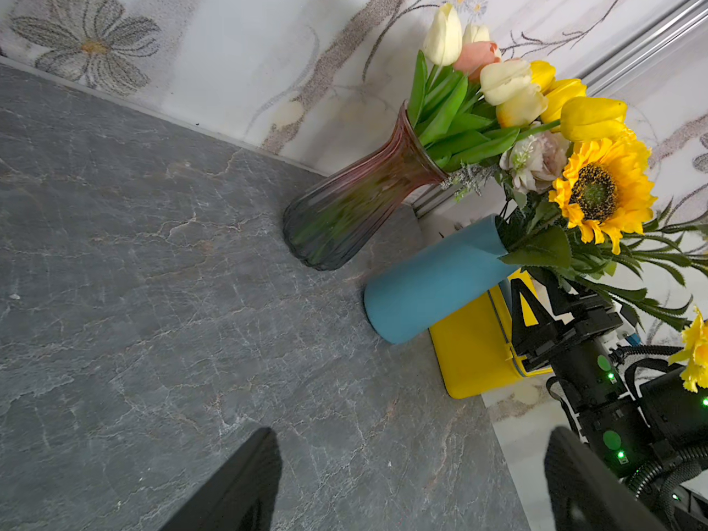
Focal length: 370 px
What lateral offset separates the sunflower at pixel [603, 188] from the gripper's fingertips? Tell me briefly.
I'd say 16.5 centimetres to the right.

Estimate how much forward motion is left before the fingertips draw level with the blue vase. Tell me briefly.
32.6 centimetres along the approach axis.

distance from camera to the sunflower at pixel [603, 188]? Tell me briefly.
About 31.2 centimetres from the camera.

how far left or right do the fingers have to go to be in line with the blue vase
Tell me briefly.
Close to 2.4 centimetres to the right.

